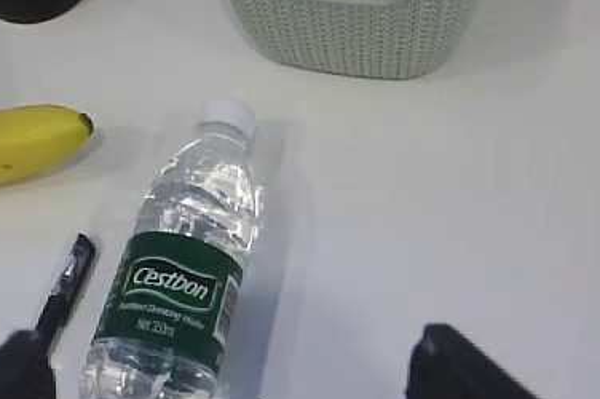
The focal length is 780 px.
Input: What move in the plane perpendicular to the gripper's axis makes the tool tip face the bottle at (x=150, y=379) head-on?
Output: 0.029m to the left / 0.141m down
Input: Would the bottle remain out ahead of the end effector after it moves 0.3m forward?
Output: no
